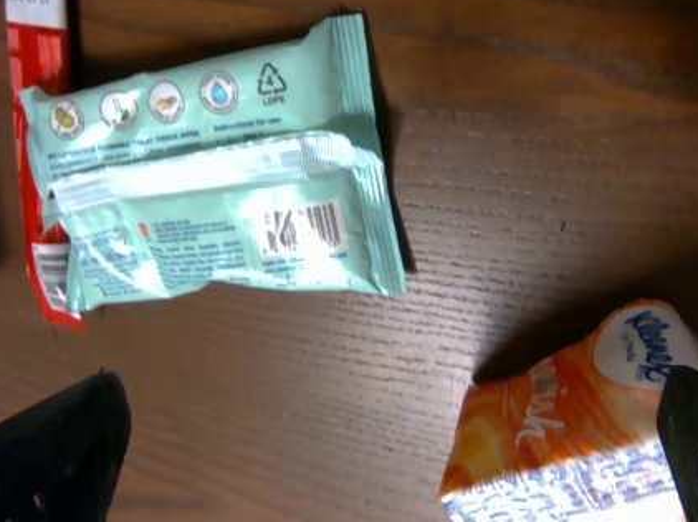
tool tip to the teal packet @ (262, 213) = 9.1 centimetres
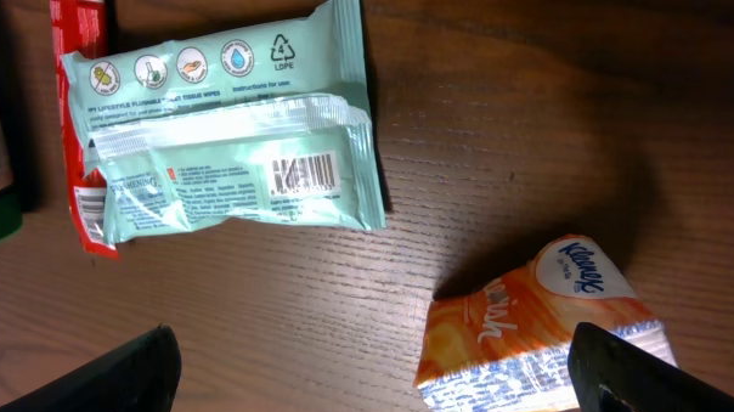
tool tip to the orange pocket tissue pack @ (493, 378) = 4.7 centimetres
